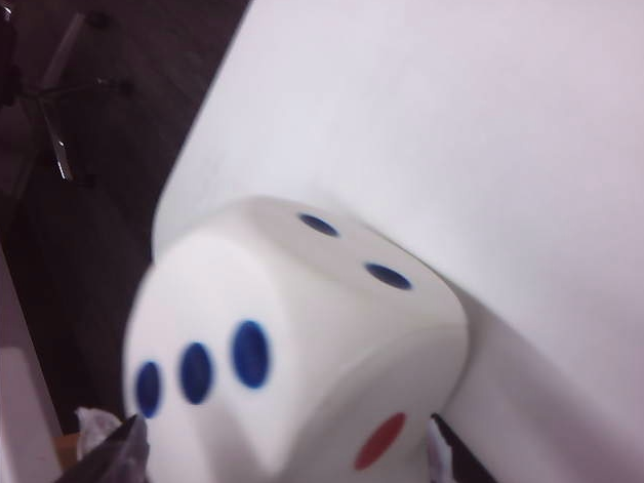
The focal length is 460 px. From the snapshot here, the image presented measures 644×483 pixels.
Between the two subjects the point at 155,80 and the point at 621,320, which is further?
the point at 155,80

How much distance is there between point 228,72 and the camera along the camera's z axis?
0.847 ft

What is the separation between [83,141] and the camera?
1881mm

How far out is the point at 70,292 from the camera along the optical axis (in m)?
1.910

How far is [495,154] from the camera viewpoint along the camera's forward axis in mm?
159

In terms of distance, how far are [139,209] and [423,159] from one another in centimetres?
155.0

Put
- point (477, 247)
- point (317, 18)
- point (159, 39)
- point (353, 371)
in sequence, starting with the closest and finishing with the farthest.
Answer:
1. point (353, 371)
2. point (477, 247)
3. point (317, 18)
4. point (159, 39)

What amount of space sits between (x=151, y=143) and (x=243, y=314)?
61.76 inches

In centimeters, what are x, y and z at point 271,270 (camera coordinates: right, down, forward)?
(-1.2, 0.7, 11.2)

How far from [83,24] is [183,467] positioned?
89.15 inches

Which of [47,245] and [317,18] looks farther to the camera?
[47,245]

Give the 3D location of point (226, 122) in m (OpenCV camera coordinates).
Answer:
(-0.053, -0.065, 0.256)

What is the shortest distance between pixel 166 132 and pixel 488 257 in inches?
58.37

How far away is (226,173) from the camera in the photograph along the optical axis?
0.832 feet

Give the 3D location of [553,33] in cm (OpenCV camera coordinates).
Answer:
(7.5, -6.8, 15.1)

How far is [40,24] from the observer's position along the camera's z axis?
7.373 ft

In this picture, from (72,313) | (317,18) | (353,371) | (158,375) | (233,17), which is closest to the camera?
(353,371)

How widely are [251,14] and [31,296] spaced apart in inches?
92.39

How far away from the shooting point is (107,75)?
177.2 cm

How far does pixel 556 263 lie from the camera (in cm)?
14.4

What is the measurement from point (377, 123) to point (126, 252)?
5.262ft

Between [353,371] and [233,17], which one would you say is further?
[233,17]

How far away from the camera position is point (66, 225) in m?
1.958
